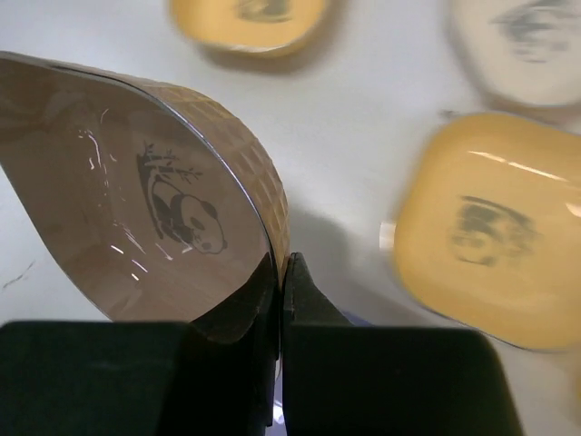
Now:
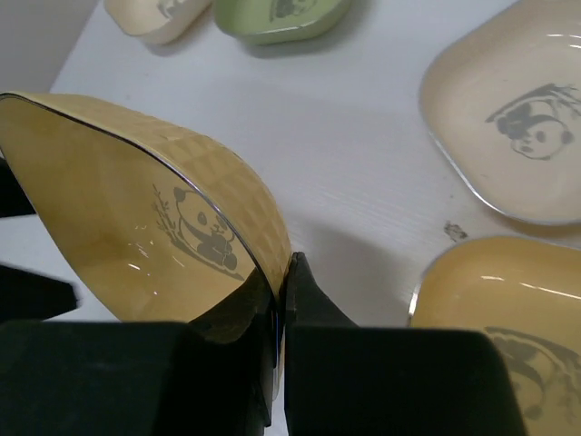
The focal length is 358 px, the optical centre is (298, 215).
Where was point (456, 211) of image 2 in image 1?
[456, 98]
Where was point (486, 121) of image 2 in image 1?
[498, 21]
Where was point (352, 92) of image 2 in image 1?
out of view
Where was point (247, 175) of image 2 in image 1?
moved
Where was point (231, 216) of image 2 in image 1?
moved
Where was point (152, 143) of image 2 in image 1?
moved
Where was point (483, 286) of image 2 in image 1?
[468, 162]
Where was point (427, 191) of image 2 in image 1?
[434, 77]
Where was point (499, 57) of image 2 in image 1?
out of view
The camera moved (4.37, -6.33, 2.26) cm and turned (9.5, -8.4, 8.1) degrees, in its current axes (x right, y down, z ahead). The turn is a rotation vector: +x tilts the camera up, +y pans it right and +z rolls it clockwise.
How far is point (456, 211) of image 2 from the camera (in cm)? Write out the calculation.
Match in image 1: (456, 98)
Lens distortion: small
Corrected for the turn = (456, 98) rotated by (-9.5, 8.4, -8.1) degrees = (499, 130)
Parallax in y = 130 - 211 = -81 px
Pixels from centre = 130 - 215 = -85 px
Depth = (focal length * move down - pixels from centre * move ahead) / parallax = (358 * (-6.33) - (-85) * 2.26) / (-81) = (-2266.14 - (-192.1)) / (-81) = -2074.04 / (-81) = 25.6 cm
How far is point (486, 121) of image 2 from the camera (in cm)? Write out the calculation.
Match in image 1: (498, 21)
Lens distortion: small
Corrected for the turn = (498, 21) rotated by (-9.5, 8.4, -8.1) degrees = (526, 49)
Parallax in y = 49 - 121 = -72 px
Pixels from centre = 49 - 215 = -166 px
Depth = (focal length * move down - pixels from centre * move ahead) / parallax = (358 * (-6.33) - (-166) * 2.26) / (-72) = (-2266.14 - (-375.16)) / (-72) = -1890.98 / (-72) = 26.3 cm
